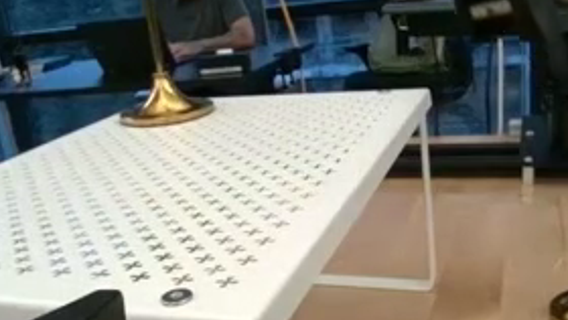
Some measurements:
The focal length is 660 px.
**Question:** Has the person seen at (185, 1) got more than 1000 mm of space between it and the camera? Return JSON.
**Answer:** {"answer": true}

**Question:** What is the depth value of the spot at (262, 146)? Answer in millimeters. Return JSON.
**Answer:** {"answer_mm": 368}

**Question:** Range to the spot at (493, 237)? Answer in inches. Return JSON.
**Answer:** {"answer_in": 22.7}

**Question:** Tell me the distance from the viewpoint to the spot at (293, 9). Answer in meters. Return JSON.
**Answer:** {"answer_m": 3.306}

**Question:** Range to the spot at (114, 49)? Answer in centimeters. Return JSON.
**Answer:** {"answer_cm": 243.8}

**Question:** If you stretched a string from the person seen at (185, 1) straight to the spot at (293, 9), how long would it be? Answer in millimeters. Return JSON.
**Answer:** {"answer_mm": 637}

